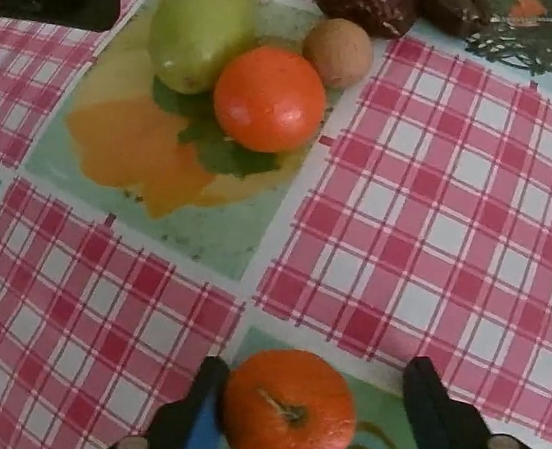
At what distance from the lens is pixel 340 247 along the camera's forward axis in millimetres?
134

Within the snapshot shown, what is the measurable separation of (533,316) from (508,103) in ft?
0.272

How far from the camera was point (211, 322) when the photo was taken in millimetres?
131

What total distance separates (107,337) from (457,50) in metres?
0.174

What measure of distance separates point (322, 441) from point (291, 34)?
0.151 m

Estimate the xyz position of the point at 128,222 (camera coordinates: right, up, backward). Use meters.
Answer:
(-0.054, 0.001, -0.146)

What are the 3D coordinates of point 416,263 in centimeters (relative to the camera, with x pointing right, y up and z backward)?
(4.5, -1.2, -12.9)

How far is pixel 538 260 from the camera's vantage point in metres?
0.124

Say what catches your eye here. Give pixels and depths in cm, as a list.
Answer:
- orange (288,412): 9.8 cm

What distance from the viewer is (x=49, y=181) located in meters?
0.157

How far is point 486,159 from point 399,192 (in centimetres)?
3.6

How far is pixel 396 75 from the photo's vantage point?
0.494 ft

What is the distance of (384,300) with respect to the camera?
12.7 cm

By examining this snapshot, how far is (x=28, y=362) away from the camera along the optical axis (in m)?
0.132

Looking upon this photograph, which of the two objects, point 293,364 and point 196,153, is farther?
point 196,153

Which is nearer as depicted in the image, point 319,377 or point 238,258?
point 319,377

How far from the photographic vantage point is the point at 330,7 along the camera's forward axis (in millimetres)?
146

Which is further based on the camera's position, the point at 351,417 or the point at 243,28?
the point at 243,28
